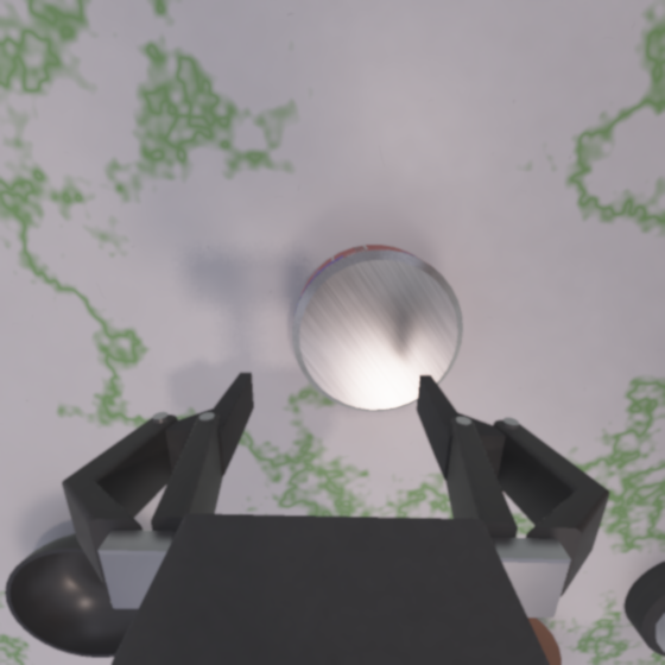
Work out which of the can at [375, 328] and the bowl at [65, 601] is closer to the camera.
can

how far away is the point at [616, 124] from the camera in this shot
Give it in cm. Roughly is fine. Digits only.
18

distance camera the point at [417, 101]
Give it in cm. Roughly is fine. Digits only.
18

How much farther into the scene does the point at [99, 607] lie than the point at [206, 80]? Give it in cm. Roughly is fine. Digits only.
10

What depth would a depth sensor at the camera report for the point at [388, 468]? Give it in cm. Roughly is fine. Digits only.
24

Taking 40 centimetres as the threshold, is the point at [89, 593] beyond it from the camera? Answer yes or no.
no

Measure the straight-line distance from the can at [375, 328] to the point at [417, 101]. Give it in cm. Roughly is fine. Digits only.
11

